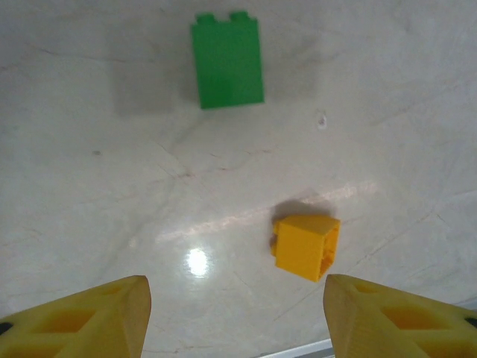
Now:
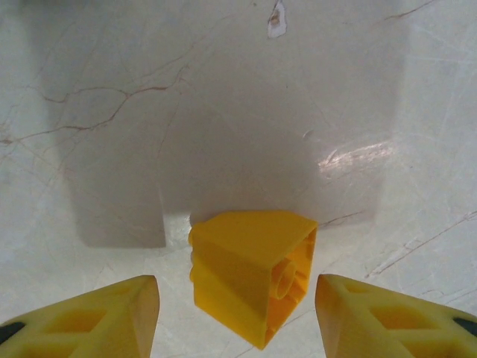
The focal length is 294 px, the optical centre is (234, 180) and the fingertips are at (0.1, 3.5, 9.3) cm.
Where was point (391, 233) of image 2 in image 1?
[378, 230]
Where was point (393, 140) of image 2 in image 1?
[376, 179]
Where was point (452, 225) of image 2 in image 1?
[411, 226]
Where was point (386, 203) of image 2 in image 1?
[375, 213]
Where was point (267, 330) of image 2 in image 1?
[319, 273]
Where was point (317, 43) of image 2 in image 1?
[340, 132]
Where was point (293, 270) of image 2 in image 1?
[327, 247]
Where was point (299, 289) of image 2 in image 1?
[329, 259]
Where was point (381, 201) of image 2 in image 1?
[372, 211]
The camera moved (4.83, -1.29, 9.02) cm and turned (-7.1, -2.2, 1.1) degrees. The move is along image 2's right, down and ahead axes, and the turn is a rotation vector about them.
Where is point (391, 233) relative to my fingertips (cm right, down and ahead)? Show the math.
Match in image 1: (378, 230)
Lens distortion: small
With the camera's turn undone = (378, 230) rotated by (7.1, 2.2, -1.1) degrees = (391, 191)
Shift in y = 191 − 233 = -42 px
Pixels from centre = 191 − 180 = 11 px
Depth = (focal length × move down − pixels from centre × move ahead) ÷ shift = (294 × (-1.29) − 11 × 9.02) ÷ (-42) = (-379.26 − 99.22) ÷ (-42) = -478.48 ÷ (-42) = 11.4 cm
Right of the camera = (x − centre x) × depth ÷ focal length = (391 − 234) × 11.4 ÷ 294 = 6.1 cm
Down from the camera = (y − centre y) × depth ÷ focal length = (233 − 180) × 11.4 ÷ 294 = 2.1 cm
From the fingertips = (right, down, depth) − fingertips = (6.1, 2.1, 11.4) − (0.1, 3.5, 9.3) = (6.0, -1.4, 2.1) cm
Between the fingers? no
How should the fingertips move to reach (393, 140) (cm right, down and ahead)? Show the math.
Match in image 1: (376, 179)
Lens distortion: small
With the camera's turn undone = (376, 179) rotated by (7.1, 2.2, -1.1) degrees = (391, 139)
Shift in x = 391 − 393 = -2 px, too small to triangulate
Estimated depth ≈ 9.9 cm
Right of the camera = (x − centre x) × depth ÷ focal length = (393 − 234) × 9.9 ÷ 294 = 5.4 cm
Down from the camera = (y − centre y) × depth ÷ focal length = (140 − 180) × 9.9 ÷ 294 = -1.3 cm
From the fingertips = (right, down, depth) − fingertips = (5.4, -1.3, 9.9) − (0.1, 3.5, 9.3) = (5.3, -4.8, 0.6) cm
Between the fingers? no
